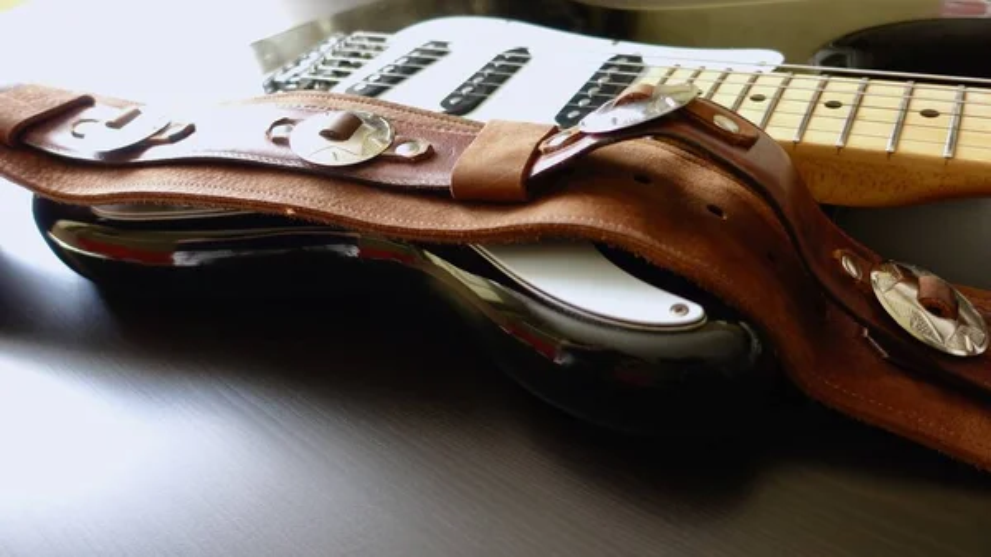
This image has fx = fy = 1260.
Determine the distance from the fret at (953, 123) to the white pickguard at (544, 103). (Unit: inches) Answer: I get 6.5 inches.
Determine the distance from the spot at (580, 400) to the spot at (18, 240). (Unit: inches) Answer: I get 9.5 inches.
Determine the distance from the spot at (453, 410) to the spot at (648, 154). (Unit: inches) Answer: I get 3.9 inches.
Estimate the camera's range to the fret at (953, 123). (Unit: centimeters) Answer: 46.0 centimeters, roughly.
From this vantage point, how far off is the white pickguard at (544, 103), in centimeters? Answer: The camera is 53.2 centimeters from the white pickguard at (544, 103).
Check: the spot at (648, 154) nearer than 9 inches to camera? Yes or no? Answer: no
